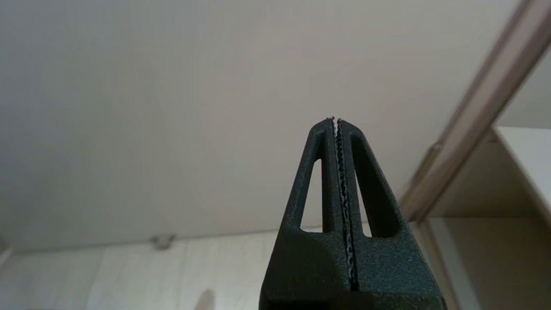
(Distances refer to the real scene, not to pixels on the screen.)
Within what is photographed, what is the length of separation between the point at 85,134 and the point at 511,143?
2.524 feet

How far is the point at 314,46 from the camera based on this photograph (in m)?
0.500

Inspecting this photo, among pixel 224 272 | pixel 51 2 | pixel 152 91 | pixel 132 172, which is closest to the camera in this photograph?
pixel 51 2

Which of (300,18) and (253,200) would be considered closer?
(300,18)

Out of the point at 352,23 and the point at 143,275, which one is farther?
the point at 143,275

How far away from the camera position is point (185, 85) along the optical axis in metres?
0.537

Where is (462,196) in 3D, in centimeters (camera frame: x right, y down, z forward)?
(46.9, 10.5, 81.0)

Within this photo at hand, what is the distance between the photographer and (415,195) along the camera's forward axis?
83.9cm

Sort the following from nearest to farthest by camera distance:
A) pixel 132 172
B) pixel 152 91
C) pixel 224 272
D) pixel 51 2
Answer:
pixel 51 2 → pixel 152 91 → pixel 132 172 → pixel 224 272

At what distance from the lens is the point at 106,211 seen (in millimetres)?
770

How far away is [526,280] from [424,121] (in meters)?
0.508

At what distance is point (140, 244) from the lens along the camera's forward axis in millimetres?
866

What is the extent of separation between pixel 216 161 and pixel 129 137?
0.162 metres

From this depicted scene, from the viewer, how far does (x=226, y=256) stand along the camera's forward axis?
2.838 feet

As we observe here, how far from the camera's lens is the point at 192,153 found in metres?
0.658

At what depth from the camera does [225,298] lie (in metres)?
0.802

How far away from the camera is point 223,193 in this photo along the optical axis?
76.9 centimetres

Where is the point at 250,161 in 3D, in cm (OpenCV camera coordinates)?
(-5.0, 1.2, 69.2)

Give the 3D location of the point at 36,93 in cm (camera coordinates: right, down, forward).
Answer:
(-35.8, -9.2, 52.4)

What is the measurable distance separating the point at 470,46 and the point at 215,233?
71.4cm

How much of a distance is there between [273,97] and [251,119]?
0.061 meters

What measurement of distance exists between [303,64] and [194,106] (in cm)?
19.4

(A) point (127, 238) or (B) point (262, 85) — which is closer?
(B) point (262, 85)
